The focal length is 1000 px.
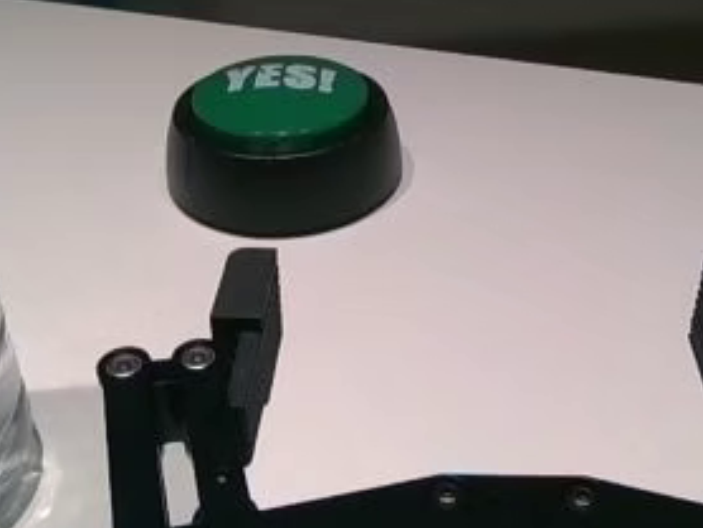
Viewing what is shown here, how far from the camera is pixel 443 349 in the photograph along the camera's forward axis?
0.300m

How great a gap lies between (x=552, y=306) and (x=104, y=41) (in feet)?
0.926

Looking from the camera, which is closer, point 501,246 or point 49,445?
point 49,445

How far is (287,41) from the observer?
1.589 feet

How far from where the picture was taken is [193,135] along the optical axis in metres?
0.347

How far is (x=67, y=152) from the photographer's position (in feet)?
1.321

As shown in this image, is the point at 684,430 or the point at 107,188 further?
the point at 107,188

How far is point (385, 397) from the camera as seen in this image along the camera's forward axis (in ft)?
0.939

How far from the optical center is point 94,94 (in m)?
0.443

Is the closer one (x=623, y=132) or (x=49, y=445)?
(x=49, y=445)

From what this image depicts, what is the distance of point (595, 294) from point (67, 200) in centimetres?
19.4

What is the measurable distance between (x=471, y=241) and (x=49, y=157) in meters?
0.173

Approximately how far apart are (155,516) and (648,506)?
0.192 ft

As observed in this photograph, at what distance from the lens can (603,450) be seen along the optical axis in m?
0.265

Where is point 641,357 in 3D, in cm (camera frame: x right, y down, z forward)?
(8.5, 2.7, 29.3)

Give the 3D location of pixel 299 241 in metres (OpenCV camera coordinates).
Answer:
(-0.017, -0.008, 0.348)

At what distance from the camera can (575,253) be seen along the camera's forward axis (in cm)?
33.6

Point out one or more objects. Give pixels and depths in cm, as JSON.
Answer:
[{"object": "green dome", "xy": [289, 137], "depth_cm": 33.7}]
